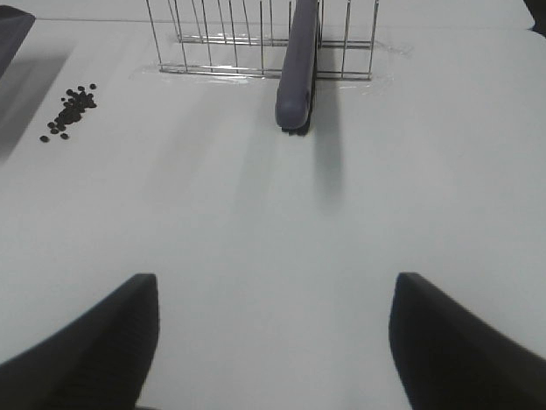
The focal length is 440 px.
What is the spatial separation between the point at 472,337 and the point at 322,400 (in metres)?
0.28

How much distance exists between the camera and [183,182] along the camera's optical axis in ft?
1.57

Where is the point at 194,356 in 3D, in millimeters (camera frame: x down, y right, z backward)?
(122, -63, -360)

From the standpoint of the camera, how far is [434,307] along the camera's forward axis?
0.319 feet

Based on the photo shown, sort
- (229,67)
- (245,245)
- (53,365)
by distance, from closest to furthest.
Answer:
1. (53,365)
2. (245,245)
3. (229,67)

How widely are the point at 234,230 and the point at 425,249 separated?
0.18 m

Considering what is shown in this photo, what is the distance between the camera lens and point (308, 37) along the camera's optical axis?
432mm

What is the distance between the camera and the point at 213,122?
21.39 inches

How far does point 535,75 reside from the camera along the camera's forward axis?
58.4 centimetres

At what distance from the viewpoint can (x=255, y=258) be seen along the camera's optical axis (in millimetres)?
415

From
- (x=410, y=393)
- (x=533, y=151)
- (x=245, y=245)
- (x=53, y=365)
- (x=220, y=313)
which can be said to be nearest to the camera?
(x=53, y=365)

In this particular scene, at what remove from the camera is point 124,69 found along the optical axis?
61.6 cm

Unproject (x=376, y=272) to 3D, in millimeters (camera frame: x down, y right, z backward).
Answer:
(62, 95, -403)

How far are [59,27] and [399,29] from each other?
0.53 m

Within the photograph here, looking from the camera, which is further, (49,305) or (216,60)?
(216,60)

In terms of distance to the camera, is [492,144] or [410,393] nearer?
[410,393]

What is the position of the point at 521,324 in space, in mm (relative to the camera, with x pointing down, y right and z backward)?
(99, 206, -369)

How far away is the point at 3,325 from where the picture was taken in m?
0.38

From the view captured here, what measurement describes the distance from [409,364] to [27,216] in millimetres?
447

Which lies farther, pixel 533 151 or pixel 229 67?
pixel 229 67

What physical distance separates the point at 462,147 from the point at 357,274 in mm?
216

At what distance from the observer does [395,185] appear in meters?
0.47

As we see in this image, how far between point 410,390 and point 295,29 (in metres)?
0.41
